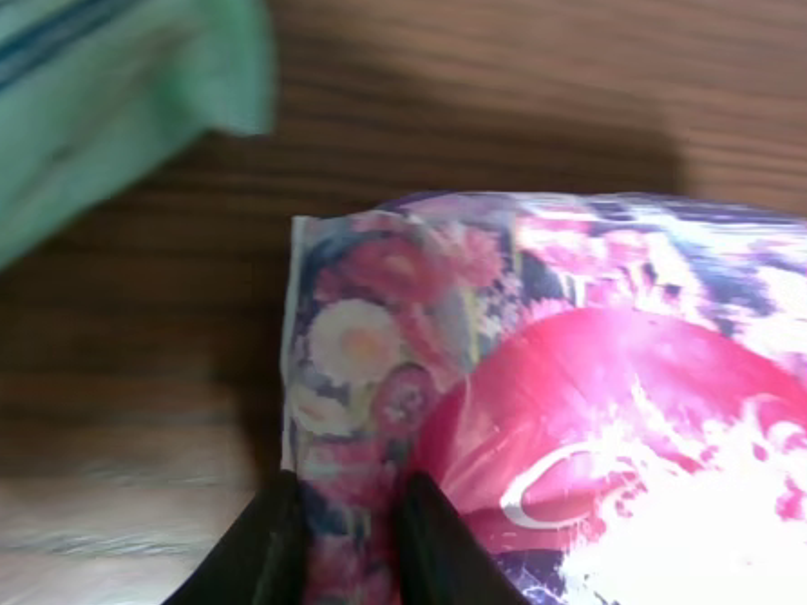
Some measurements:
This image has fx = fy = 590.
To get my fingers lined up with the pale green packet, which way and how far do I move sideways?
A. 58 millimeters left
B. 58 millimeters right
A.

